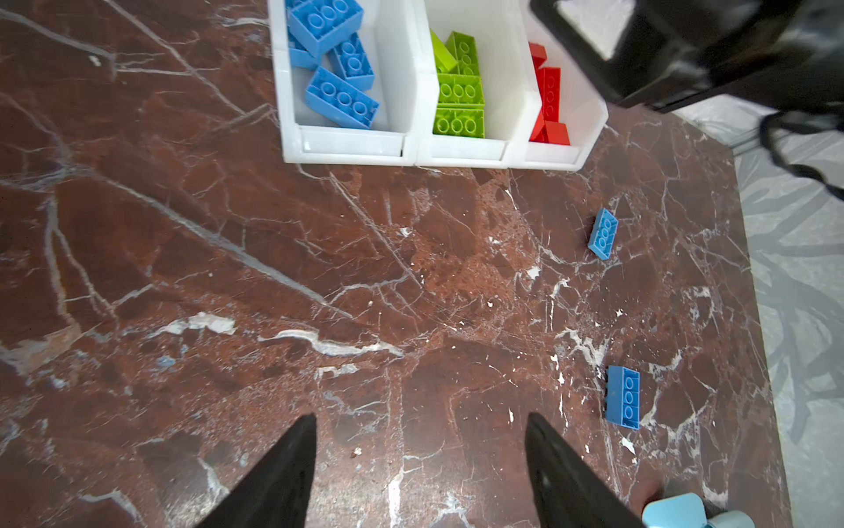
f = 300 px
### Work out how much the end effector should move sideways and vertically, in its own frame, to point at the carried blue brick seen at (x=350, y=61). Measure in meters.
left 0.066, up 0.123

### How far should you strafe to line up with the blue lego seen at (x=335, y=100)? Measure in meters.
left 0.078

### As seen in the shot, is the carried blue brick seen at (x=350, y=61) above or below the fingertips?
above

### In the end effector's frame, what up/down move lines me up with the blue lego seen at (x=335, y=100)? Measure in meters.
up 0.091

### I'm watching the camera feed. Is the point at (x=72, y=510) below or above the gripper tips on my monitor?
below

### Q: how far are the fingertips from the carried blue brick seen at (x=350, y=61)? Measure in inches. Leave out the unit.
12.6

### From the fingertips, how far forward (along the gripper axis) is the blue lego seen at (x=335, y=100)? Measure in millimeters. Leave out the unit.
262

